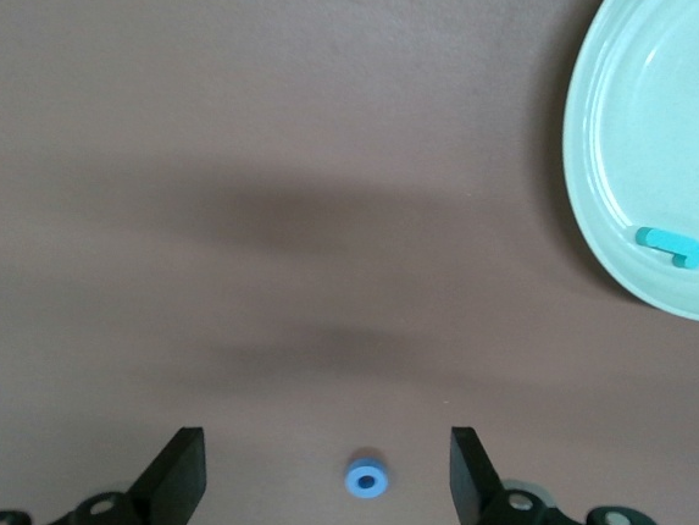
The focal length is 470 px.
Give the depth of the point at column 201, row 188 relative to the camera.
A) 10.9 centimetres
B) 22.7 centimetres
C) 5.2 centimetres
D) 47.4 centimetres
B

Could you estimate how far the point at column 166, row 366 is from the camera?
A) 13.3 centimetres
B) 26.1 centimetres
B

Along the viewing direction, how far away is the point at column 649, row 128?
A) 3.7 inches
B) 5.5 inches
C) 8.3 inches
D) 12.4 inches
C

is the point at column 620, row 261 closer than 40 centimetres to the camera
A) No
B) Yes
B

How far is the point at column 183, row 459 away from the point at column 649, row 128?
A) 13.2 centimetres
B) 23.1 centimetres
B

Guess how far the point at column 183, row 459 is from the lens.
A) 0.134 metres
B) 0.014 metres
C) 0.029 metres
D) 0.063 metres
A

